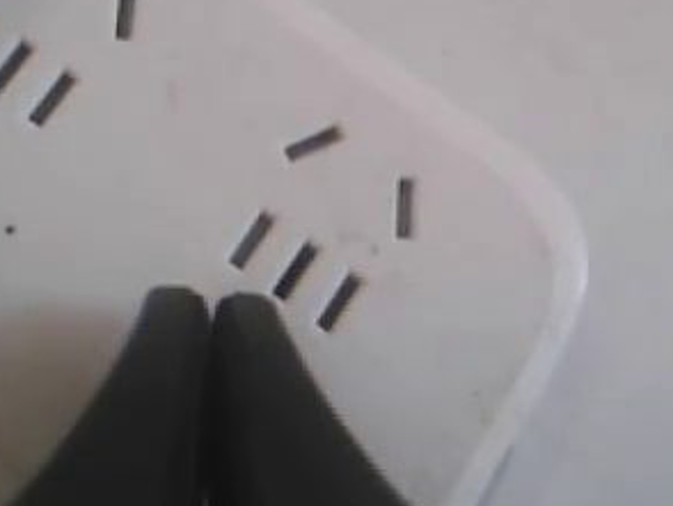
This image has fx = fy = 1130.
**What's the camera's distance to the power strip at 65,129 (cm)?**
13.0 centimeters.

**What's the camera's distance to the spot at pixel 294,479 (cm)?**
9.3 centimeters.

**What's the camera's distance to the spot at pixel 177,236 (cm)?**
13.1 centimeters.

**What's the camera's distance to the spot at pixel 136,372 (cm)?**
10.2 centimeters.

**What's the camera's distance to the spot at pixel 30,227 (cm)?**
12.8 centimeters.

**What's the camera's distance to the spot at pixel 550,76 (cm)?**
16.4 centimeters.

